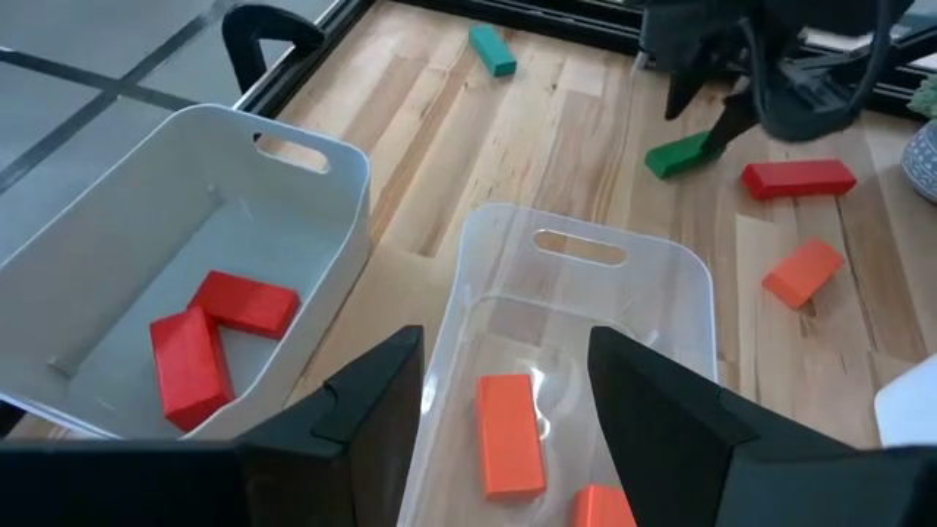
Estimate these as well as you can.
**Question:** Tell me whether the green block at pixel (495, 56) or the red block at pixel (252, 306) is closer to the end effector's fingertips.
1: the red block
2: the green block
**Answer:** 1

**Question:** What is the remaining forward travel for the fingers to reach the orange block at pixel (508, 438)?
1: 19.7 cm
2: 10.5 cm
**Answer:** 2

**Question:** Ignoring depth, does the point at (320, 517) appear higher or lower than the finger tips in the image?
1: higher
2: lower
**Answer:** 2

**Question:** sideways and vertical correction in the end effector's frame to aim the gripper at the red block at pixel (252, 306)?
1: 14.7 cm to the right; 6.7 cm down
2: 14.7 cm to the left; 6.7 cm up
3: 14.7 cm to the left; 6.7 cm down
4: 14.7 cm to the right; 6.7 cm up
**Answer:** 3

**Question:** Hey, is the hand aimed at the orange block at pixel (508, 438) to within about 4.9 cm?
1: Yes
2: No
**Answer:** 2

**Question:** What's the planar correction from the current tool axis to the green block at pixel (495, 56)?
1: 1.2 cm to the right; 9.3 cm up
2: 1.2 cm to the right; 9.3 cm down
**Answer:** 1

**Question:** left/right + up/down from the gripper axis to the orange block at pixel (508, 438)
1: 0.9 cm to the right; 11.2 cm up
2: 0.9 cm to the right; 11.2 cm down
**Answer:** 2

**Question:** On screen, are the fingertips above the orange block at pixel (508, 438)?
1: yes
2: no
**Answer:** 1

